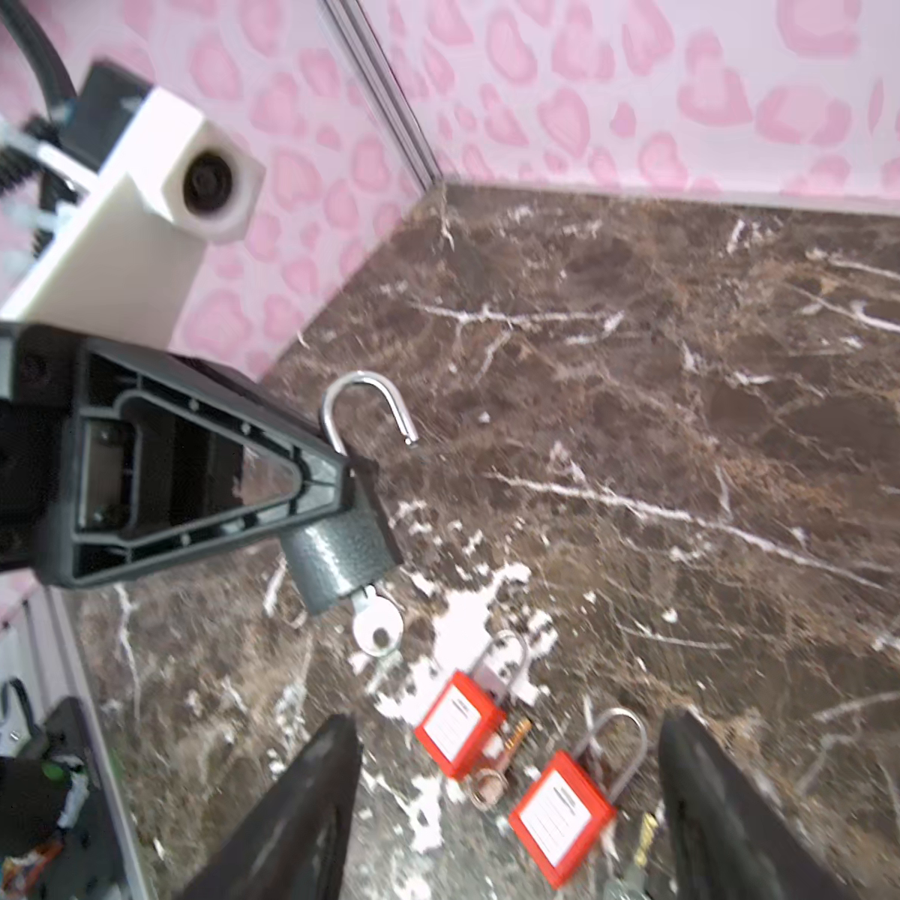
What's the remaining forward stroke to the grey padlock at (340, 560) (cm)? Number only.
6
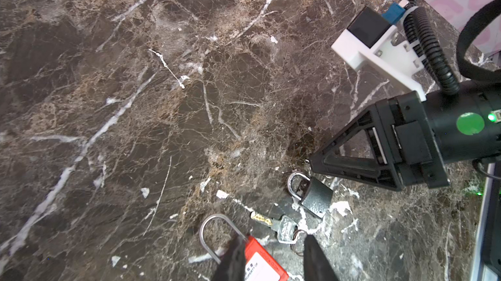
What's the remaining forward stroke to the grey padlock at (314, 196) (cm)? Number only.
11
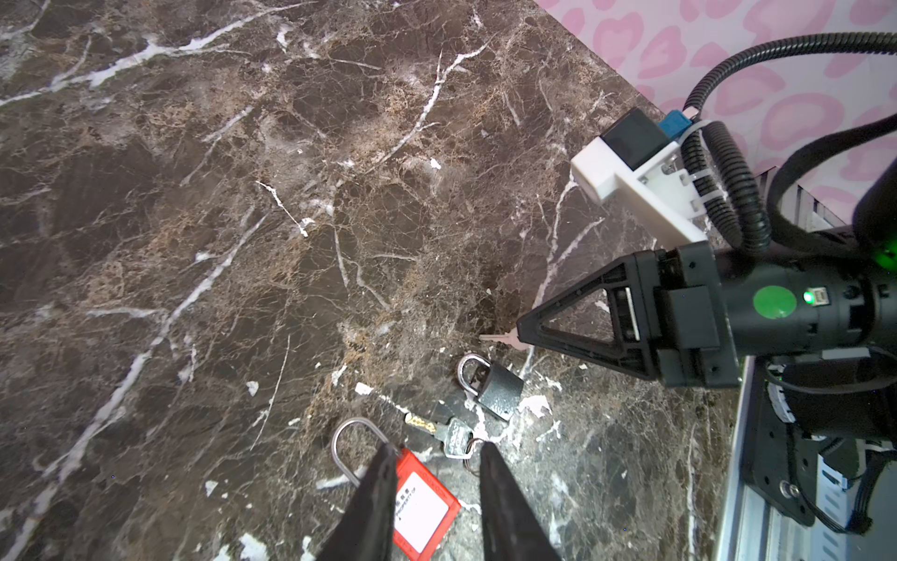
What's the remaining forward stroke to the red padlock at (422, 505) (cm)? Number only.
5
